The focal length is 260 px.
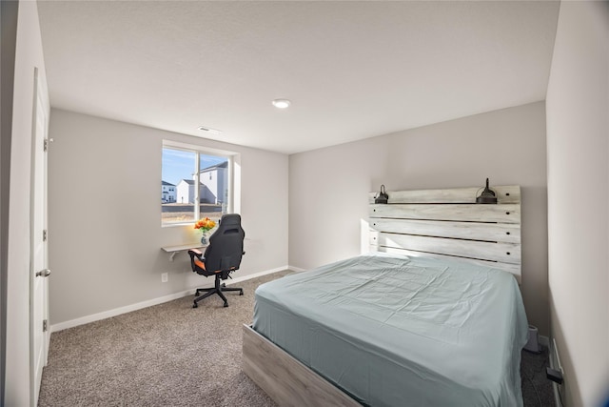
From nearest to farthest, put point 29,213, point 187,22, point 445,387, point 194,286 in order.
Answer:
point 445,387, point 29,213, point 187,22, point 194,286

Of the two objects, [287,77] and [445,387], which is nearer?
[445,387]

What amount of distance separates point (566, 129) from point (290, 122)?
2.50 metres

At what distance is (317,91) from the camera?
237 cm

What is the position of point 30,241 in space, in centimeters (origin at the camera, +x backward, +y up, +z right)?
(-133, -20, -142)

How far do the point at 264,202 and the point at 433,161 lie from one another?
2.86 m

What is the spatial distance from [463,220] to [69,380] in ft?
12.9

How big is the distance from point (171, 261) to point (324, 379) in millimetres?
2931

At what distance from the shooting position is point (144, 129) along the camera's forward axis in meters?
3.36

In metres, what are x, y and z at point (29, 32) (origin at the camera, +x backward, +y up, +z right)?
(-1.19, 0.79, -1.27)

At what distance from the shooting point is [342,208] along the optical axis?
14.1ft

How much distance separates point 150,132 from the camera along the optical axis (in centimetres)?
342

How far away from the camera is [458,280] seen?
89.9 inches

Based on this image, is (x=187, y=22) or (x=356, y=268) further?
(x=356, y=268)

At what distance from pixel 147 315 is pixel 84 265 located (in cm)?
90

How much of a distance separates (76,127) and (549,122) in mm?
4674

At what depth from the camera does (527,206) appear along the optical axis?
2635 millimetres

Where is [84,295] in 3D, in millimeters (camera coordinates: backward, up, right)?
(-2895, -1038, -2476)

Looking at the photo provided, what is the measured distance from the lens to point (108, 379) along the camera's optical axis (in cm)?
201

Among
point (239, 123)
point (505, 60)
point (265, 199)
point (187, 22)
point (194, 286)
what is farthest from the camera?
point (265, 199)

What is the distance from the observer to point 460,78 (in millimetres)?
2129

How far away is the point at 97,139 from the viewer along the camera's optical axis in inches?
118
